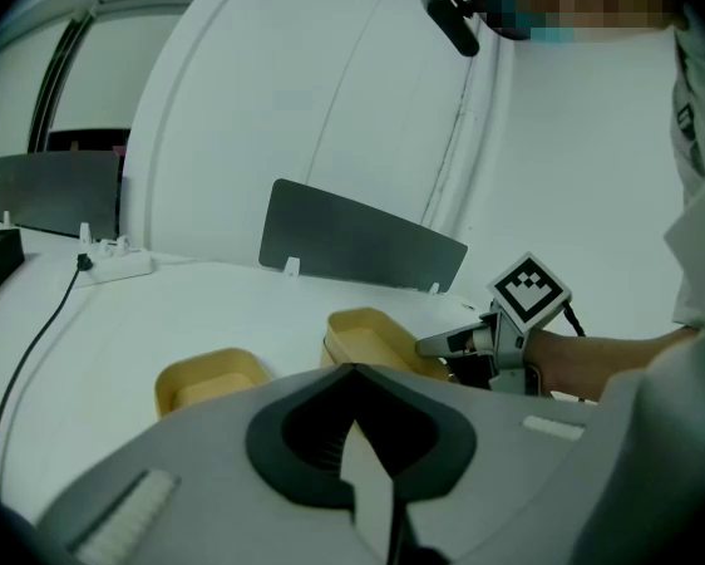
| point (454, 158) depth estimate | 23.9 in |
| the dark divider panel at (360, 239) camera distance | 21.9 in |
| point (280, 158) camera depth | 18.5 in |
| point (454, 158) to the dark divider panel at (360, 239) straight line | 20.5 in |
| point (275, 348) distance from viewpoint | 11.0 in |
| deeper object, point (519, 338) vs point (319, 234) | Point (319, 234) |
| proximity winner point (507, 178) vs point (264, 247) | Point (264, 247) |
